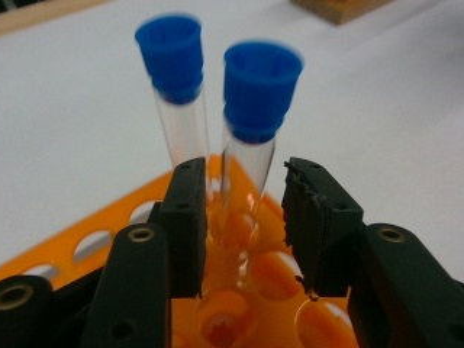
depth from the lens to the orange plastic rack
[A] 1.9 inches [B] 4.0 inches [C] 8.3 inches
B
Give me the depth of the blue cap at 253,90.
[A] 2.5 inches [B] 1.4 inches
A
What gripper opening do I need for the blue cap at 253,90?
0.6 inches
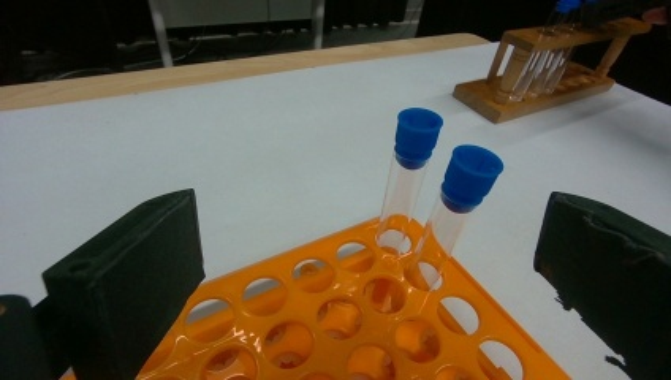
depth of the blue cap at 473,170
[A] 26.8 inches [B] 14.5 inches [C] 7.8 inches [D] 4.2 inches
D
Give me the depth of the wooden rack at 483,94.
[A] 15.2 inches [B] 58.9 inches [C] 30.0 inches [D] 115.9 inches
A
